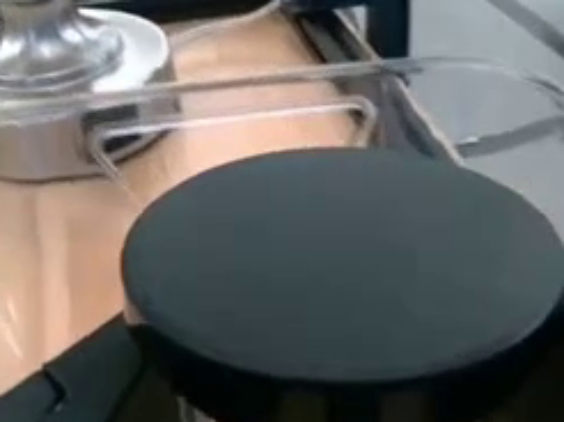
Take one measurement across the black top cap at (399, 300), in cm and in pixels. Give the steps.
Physical size: about 4.4 cm
Edges: (129, 300), (560, 300)
Size in pixels = 560 - 129 = 431 px
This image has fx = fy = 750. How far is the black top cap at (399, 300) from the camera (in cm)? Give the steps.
Distance = focal length * physical size / size in pixels = 750 * 4.4 / 431 = 7.7 cm
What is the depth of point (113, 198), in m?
0.337
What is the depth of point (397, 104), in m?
0.375
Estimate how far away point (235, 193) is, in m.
0.097
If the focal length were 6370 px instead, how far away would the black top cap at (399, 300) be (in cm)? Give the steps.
Distance = focal length * physical size / size in pixels = 6370 * 4.4 / 431 = 65.0 cm
